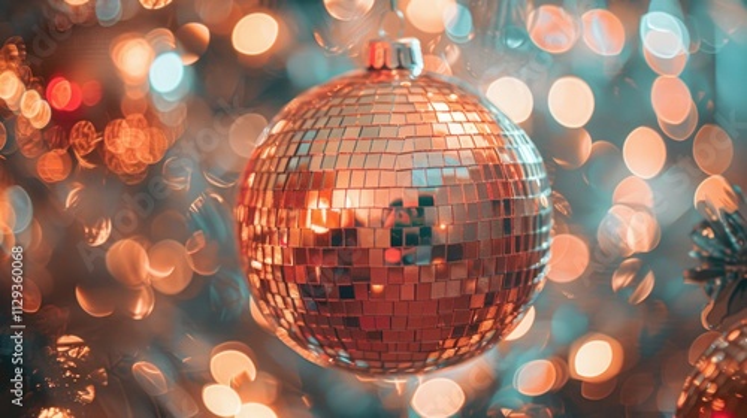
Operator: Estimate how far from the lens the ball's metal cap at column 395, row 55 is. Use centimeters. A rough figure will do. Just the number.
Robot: 36
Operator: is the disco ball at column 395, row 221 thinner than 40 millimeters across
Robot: No
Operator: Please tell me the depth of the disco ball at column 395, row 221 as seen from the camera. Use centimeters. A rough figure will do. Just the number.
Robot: 33
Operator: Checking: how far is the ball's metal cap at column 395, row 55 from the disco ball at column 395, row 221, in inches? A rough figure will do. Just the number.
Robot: 2
